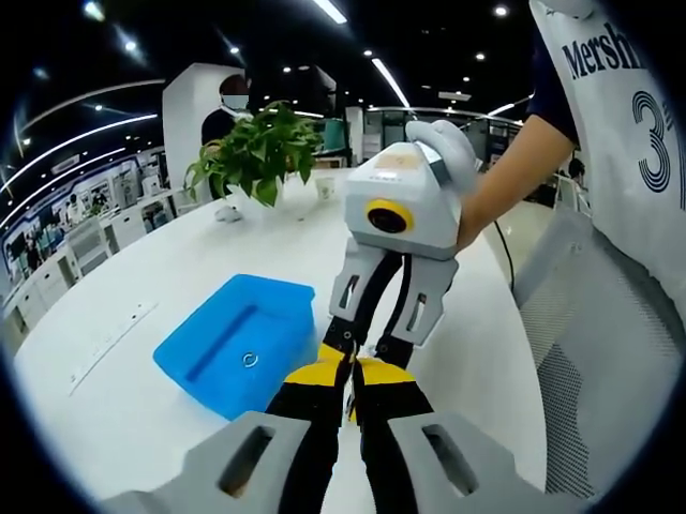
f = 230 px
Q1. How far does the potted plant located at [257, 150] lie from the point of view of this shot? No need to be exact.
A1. About 447 mm.

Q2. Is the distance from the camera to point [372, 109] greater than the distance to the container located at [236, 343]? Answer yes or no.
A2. Yes.

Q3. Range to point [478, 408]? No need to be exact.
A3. About 147 mm.

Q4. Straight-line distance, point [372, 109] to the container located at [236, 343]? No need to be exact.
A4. About 6170 mm.

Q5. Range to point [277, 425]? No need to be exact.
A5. About 51 mm.

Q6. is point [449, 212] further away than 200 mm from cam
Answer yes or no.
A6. No.

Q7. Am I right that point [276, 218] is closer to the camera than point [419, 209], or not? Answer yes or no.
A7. No.

